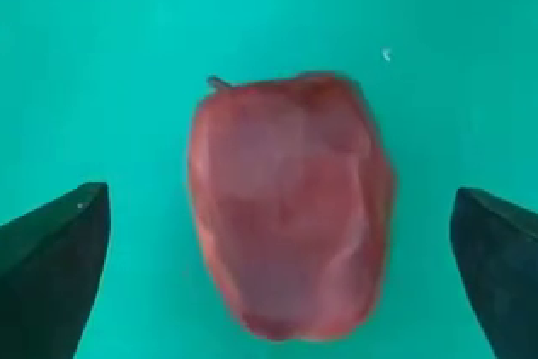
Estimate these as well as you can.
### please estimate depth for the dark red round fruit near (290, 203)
Approximately 15.2 cm

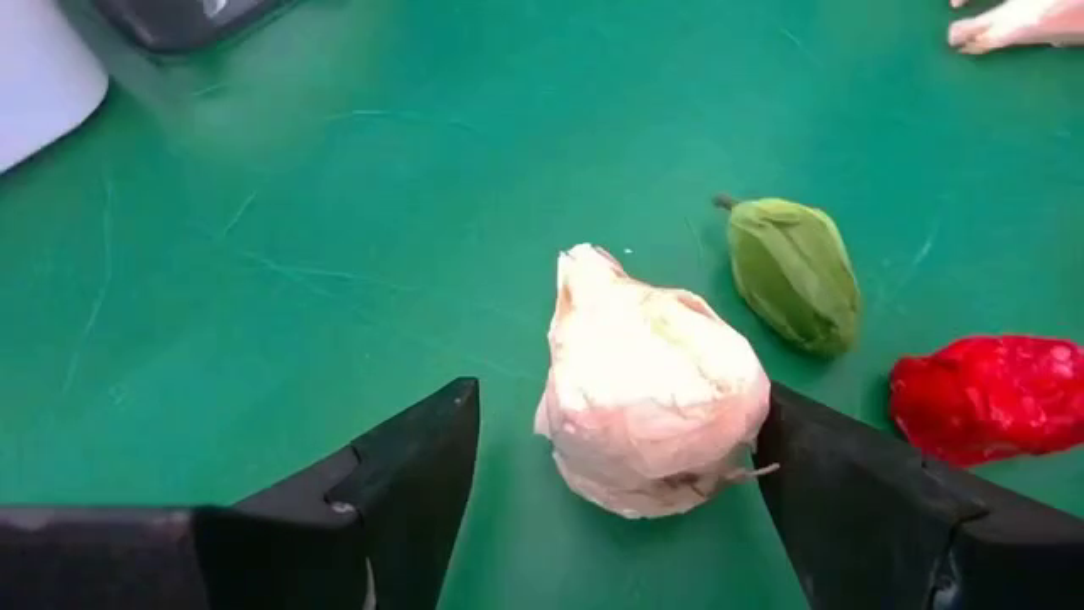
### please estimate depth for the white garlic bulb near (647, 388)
Approximately 8.5 cm

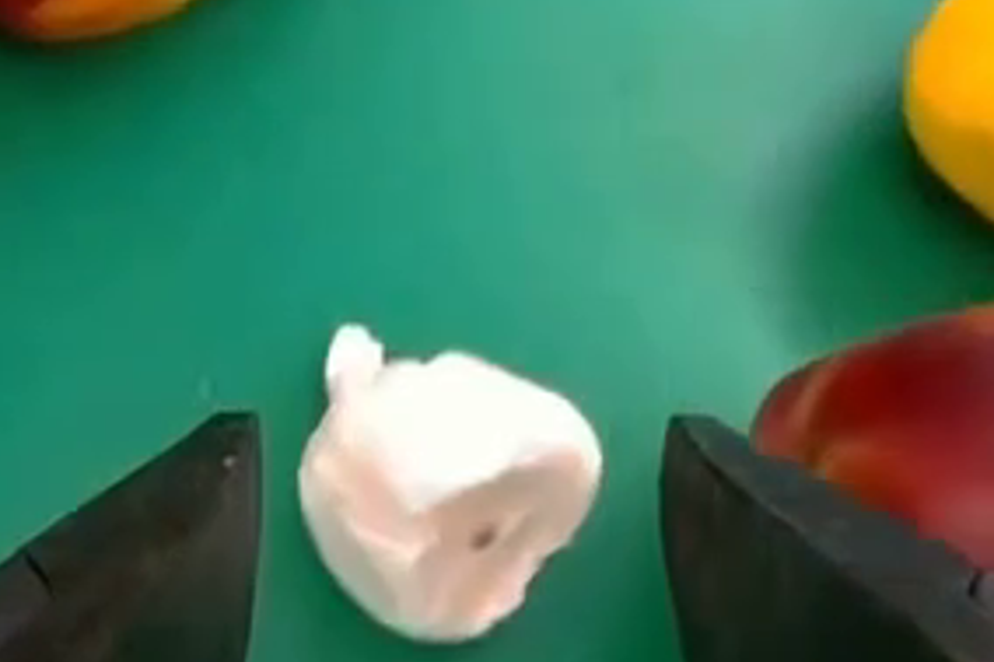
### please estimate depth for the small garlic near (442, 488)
Approximately 11.9 cm

